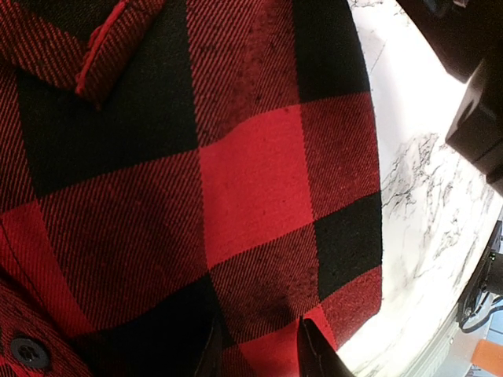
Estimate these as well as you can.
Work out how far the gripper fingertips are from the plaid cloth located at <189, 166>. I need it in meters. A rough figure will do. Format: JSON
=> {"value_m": 0.07}
